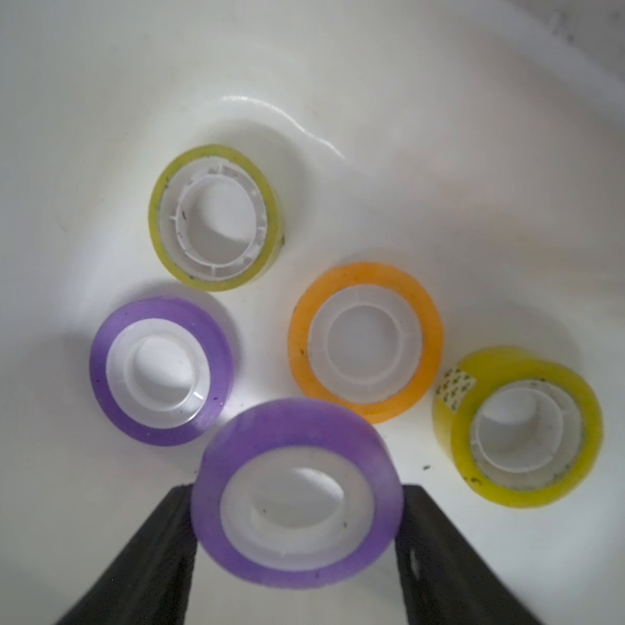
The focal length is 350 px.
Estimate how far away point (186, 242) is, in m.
0.119
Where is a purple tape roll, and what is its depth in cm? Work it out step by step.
Pixel: (283, 450)
Opposite edges: (194, 485), (402, 501)
Span in the image = sqrt((402 - 194)^2 + (501 - 485)^2) = 209 px
Actual span: about 4.9 cm
Depth = focal length * actual span / span in the image = 350 * 4.9 / 209 = 8.2 cm
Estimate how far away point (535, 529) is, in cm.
13.9
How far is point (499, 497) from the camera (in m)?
0.118
